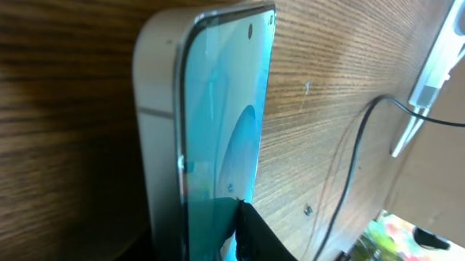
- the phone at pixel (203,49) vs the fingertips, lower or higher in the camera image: higher
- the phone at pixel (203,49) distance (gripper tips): 66mm
